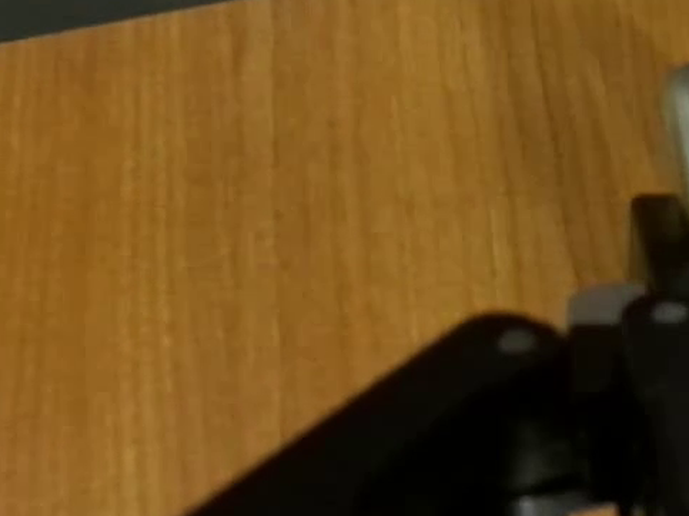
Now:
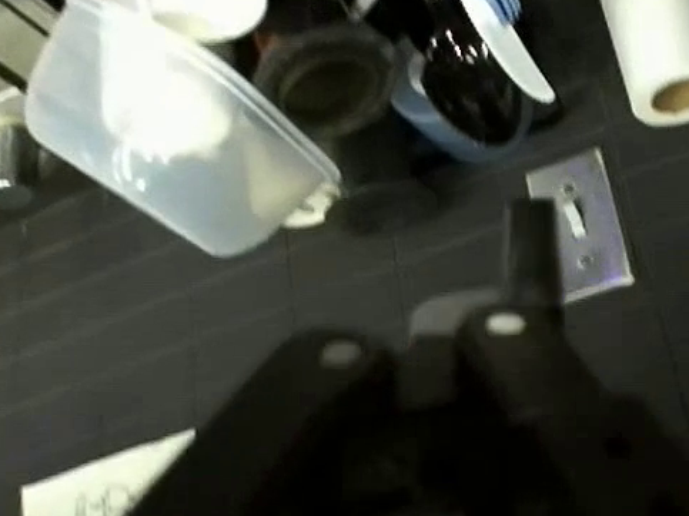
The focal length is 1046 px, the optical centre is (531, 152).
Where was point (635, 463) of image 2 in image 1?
on the gripper
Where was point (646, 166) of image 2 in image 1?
out of view
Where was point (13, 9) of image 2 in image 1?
out of view
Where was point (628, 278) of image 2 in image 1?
out of view
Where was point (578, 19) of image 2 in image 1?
out of view
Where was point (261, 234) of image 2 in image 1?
out of view
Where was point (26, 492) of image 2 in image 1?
out of view
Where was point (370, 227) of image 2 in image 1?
out of view
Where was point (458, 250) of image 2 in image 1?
out of view
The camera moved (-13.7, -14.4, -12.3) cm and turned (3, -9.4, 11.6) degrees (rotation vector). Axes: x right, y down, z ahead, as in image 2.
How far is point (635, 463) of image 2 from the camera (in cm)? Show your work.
Same point in image 1: it moves with the camera, so can't triangulate
Depth ~ 9.2 cm
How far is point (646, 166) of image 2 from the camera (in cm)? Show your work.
Same point in image 1: out of view, so can't triangulate
Depth ~ 79.6 cm
